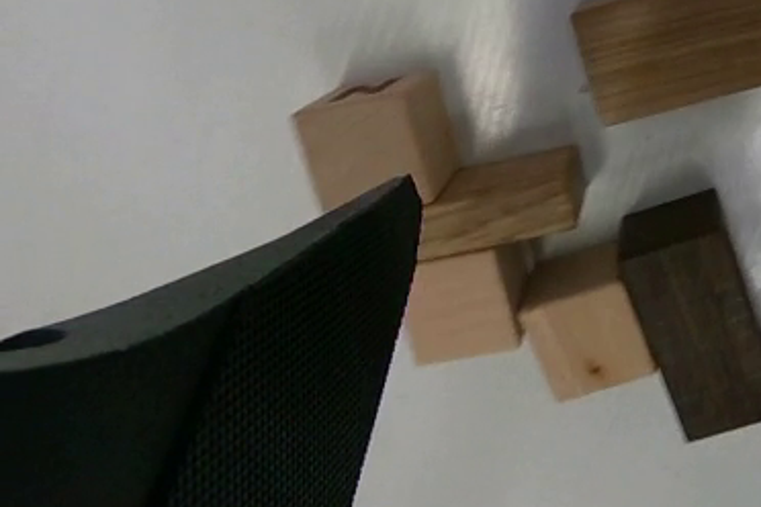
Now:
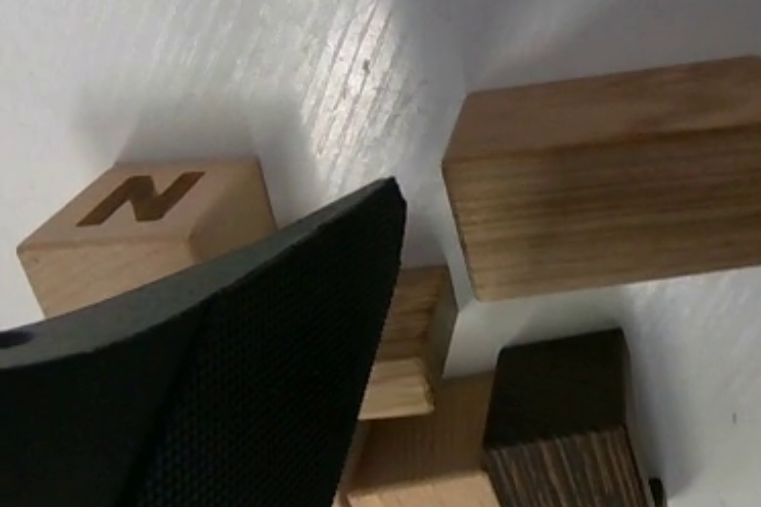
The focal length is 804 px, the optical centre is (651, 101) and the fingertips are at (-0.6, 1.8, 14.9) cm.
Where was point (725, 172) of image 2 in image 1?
out of view
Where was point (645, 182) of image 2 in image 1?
[714, 12]
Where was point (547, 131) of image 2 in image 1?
out of view
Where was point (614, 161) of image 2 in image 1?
out of view
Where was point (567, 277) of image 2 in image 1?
[670, 95]
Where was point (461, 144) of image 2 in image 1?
[583, 7]
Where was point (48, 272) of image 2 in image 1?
[312, 127]
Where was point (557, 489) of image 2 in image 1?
[678, 293]
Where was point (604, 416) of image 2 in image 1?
[708, 225]
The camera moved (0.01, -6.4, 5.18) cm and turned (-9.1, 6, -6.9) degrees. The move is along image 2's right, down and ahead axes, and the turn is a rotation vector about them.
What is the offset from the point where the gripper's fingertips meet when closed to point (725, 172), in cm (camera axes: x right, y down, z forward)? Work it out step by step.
Same point in image 1: out of view, so can't triangulate
Estimated depth ≈ 13.5 cm
Right of the camera = (x - centre x) × depth / focal length = (725 - 651) × 13.5 / 804 = 1.2 cm
Down from the camera = (y - centre y) × depth / focal length = (172 - 101) × 13.5 / 804 = 1.2 cm
Offset = (right, down, depth) - fingertips = (1.2, 1.2, 13.5) - (-0.6, 1.8, 14.9) = (1.8, -0.6, -1.4) cm
Is that point where the fingertips would close? maybe
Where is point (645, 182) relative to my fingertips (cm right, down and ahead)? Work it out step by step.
Same point in image 1: (714, 12)
Lens distortion: small
Without the rotation = (714, 12) rotated by (9.1, -6, 6.9) degrees = (649, -117)
Parallax in y = -117 - 182 = -299 px
Pixels from centre = -117 - 101 = -218 px
Depth = (focal length × move down - pixels from centre × move ahead) / parallax = (804 × (-6.4) - (-218) × 5.18) / (-299) = (-5145.6 - (-1129.24)) / (-299) = -4016.36 / (-299) = 13.4 cm
Right of the camera = (x - centre x) × depth / focal length = (645 - 651) × 13.4 / 804 = -0.1 cm
Down from the camera = (y - centre y) × depth / focal length = (182 - 101) × 13.4 / 804 = 1.4 cm
Offset = (right, down, depth) - fingertips = (-0.1, 1.4, 13.4) - (-0.6, 1.8, 14.9) = (0.5, -0.4, -1.5) cm
Is that point where the fingertips would close? maybe
